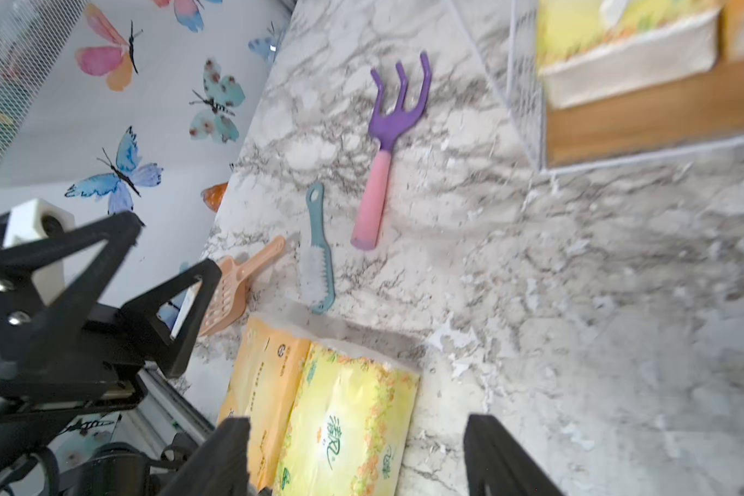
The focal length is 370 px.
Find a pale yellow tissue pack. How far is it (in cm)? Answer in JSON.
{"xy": [357, 390], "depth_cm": 27.0}
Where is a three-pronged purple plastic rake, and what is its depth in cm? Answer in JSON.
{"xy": [394, 123], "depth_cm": 40.8}
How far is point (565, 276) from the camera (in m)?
0.254
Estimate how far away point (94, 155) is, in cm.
57.1
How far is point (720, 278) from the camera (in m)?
0.204
